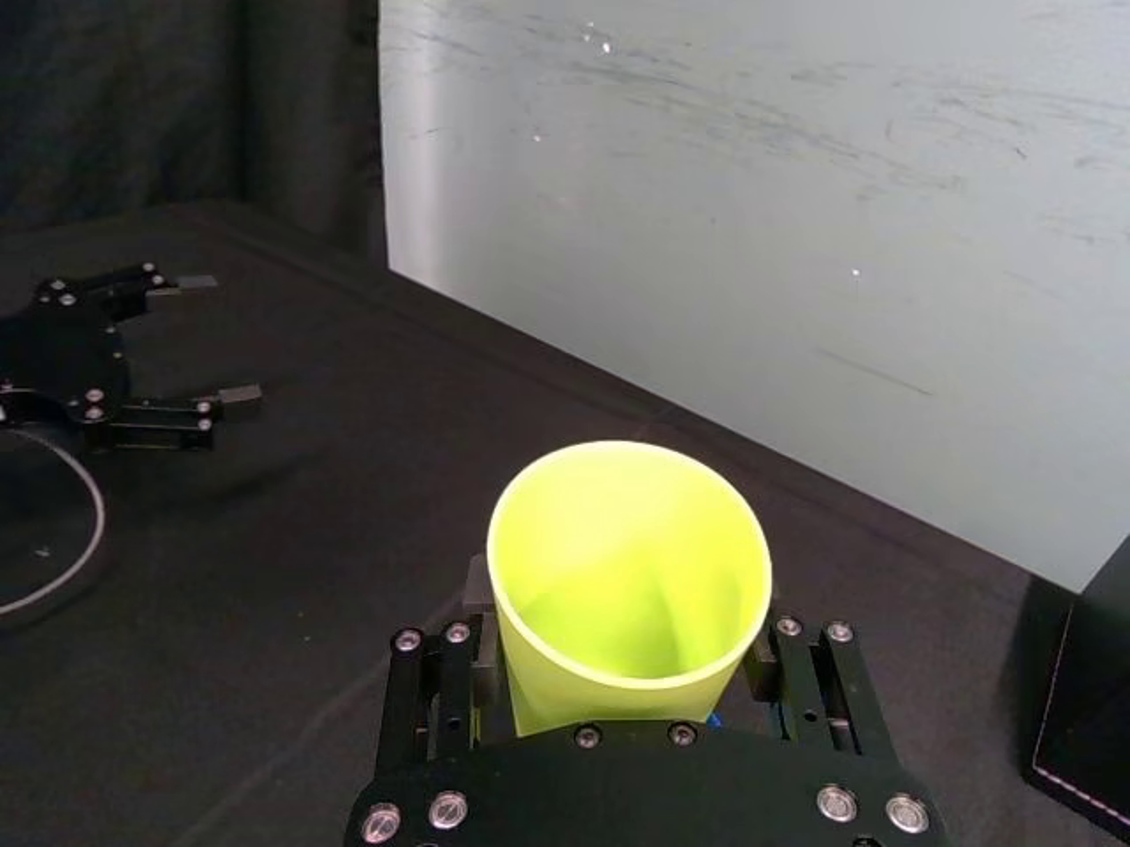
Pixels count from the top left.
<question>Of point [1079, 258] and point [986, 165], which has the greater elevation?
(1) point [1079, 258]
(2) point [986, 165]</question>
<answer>(2) point [986, 165]</answer>
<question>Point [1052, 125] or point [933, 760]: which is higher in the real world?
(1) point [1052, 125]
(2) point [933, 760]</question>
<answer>(1) point [1052, 125]</answer>
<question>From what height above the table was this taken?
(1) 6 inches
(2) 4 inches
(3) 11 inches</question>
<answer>(3) 11 inches</answer>
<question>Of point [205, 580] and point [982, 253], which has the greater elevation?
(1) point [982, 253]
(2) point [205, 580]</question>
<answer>(1) point [982, 253]</answer>
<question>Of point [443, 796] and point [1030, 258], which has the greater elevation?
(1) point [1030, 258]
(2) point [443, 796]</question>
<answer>(2) point [443, 796]</answer>
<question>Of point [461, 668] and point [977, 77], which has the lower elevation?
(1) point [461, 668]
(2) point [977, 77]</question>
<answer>(1) point [461, 668]</answer>
